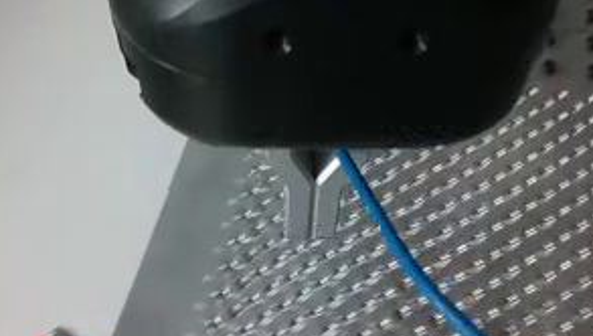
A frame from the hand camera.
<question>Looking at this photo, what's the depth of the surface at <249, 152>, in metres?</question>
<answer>0.452</answer>
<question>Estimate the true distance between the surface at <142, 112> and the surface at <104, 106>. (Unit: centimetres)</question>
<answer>3.5</answer>
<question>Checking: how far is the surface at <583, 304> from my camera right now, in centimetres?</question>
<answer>36.6</answer>
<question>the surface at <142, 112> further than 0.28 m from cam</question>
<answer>yes</answer>
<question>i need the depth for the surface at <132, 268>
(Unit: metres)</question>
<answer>0.412</answer>
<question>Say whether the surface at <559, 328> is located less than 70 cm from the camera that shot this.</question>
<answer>yes</answer>
